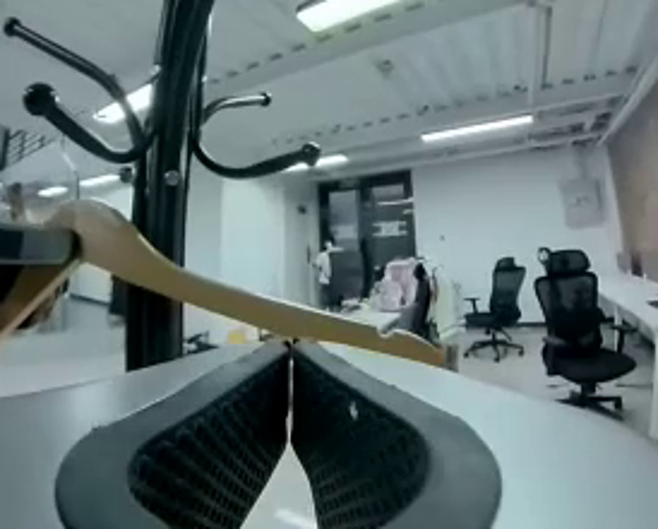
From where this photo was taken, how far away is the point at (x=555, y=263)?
Roughly 8.5 feet
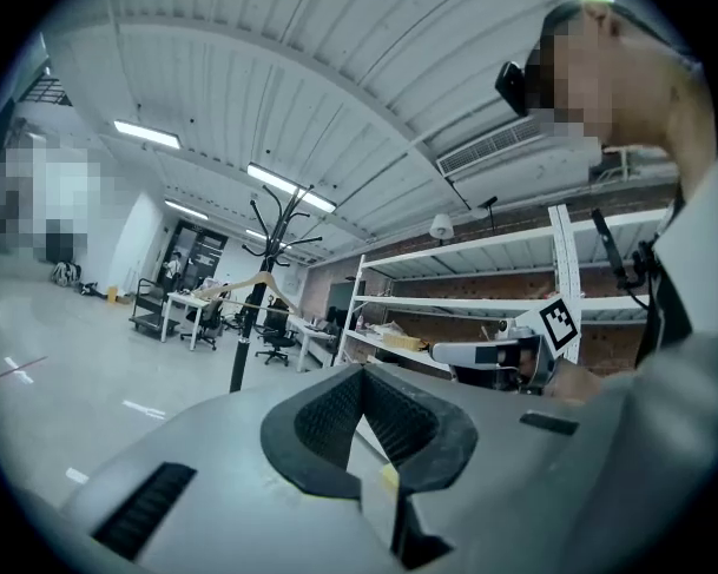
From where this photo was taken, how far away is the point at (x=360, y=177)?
Roughly 6.8 feet
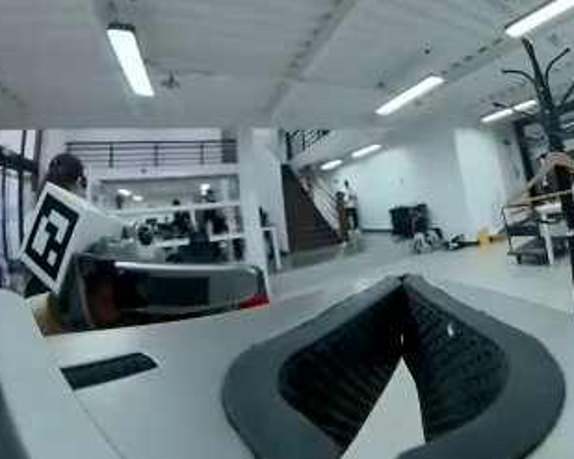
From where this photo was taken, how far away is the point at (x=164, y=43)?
Roughly 8.3 feet
